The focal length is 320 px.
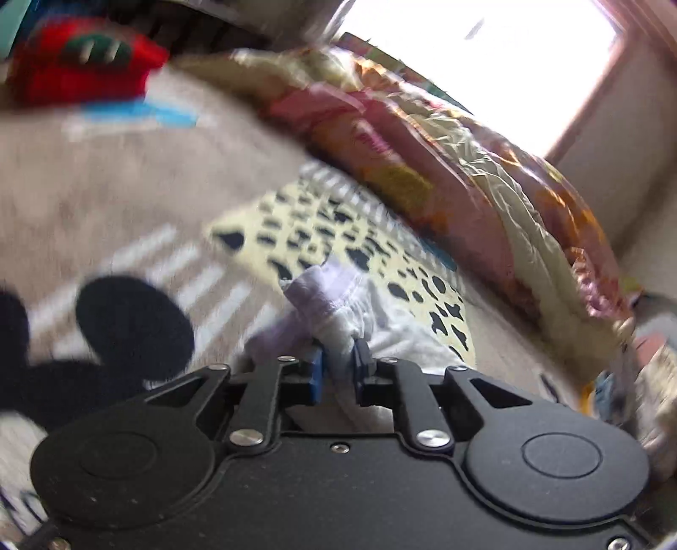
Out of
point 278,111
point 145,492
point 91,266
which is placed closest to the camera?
point 145,492

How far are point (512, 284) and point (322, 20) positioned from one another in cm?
138.4

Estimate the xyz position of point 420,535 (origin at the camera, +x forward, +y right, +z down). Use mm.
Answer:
(36, 13, 42)

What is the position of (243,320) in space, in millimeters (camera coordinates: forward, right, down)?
(192, -60, 30)

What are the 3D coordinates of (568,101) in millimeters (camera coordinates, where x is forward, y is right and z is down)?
(1181, 1252, -936)

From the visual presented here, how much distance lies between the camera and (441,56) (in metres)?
1.265

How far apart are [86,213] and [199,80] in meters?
0.610

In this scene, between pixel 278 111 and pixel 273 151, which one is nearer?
pixel 273 151

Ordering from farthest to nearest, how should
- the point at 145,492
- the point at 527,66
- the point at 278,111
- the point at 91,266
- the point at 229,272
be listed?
the point at 527,66 → the point at 278,111 → the point at 229,272 → the point at 91,266 → the point at 145,492

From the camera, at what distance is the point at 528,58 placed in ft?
3.770

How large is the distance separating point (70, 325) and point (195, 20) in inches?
80.04

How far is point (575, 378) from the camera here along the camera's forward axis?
1.799 ft

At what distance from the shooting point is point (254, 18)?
1277mm

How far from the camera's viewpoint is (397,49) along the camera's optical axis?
1.286m

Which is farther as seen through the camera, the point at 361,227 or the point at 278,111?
the point at 278,111

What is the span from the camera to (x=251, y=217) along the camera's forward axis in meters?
0.289

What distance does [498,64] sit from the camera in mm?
1216

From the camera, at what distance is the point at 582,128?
118.4 cm

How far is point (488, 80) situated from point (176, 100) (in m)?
1.517

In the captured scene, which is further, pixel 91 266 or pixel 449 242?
pixel 449 242

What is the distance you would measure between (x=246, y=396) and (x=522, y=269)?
0.640 metres

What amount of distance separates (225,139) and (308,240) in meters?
0.220

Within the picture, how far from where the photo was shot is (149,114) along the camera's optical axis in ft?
1.063
